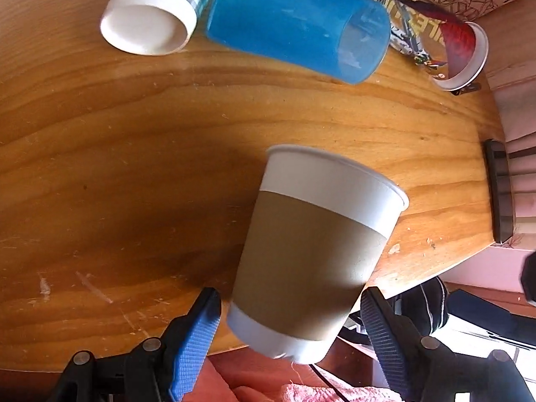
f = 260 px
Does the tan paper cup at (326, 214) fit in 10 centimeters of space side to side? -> yes
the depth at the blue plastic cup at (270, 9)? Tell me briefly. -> Along the camera's viewing axis, the blue plastic cup at (270, 9) is 10.5 centimeters out.
